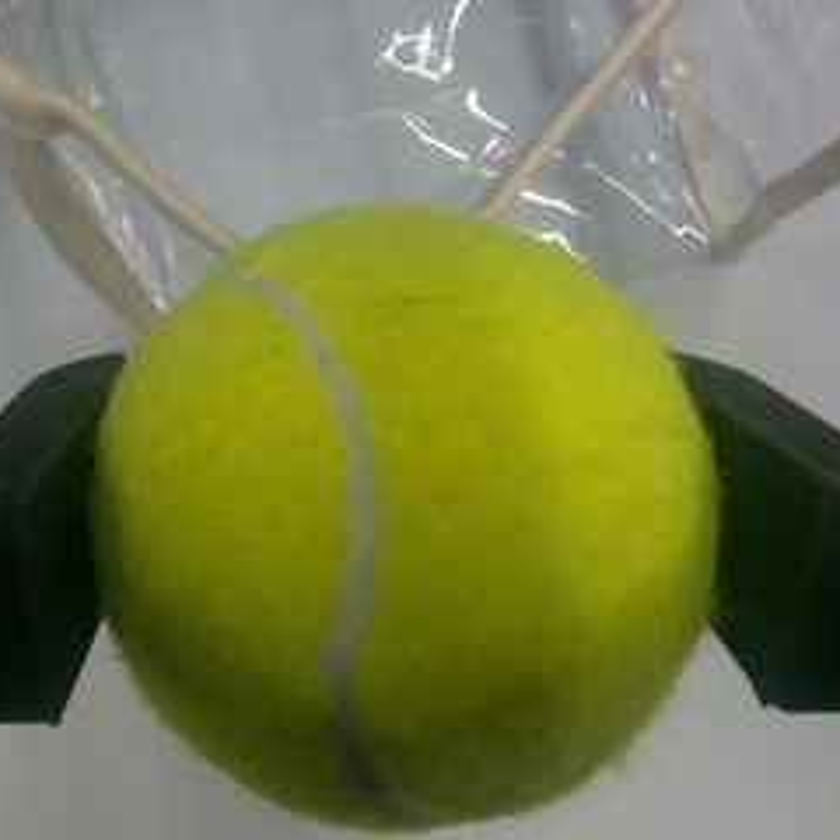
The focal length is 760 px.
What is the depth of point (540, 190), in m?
0.324
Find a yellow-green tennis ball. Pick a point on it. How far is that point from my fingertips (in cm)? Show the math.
Where the fingertips would meet: pixel (391, 463), depth ≈ 11.2 cm
Yellow-green tennis ball: pixel (407, 502), depth ≈ 6.7 cm
Ahead = object depth − fingertip depth = 6.7 − 11.2 = -4.5 cm
Right of the fingertips ≈ -0.2 cm
Down from the fingertips ≈ 0.1 cm
Straight-line distance = √(ahead² + right² + down²) = √((-4.5)² + (-0.2)² + 0.1²) = 4.5 cm
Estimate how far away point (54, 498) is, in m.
0.077
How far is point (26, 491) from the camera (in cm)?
7.1
